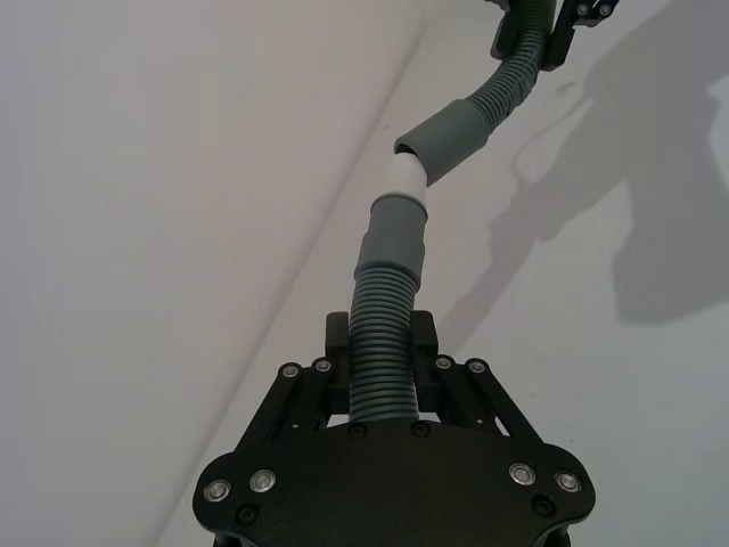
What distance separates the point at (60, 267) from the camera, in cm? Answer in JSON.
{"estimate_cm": 38.0}

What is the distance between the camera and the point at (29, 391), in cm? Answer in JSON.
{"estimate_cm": 36.5}

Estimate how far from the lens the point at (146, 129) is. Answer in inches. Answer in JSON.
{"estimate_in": 16.9}

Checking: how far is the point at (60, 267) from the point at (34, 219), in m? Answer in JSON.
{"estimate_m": 0.043}

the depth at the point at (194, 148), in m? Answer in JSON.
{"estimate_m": 0.466}

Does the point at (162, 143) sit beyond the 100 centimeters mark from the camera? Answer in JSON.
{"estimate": false}

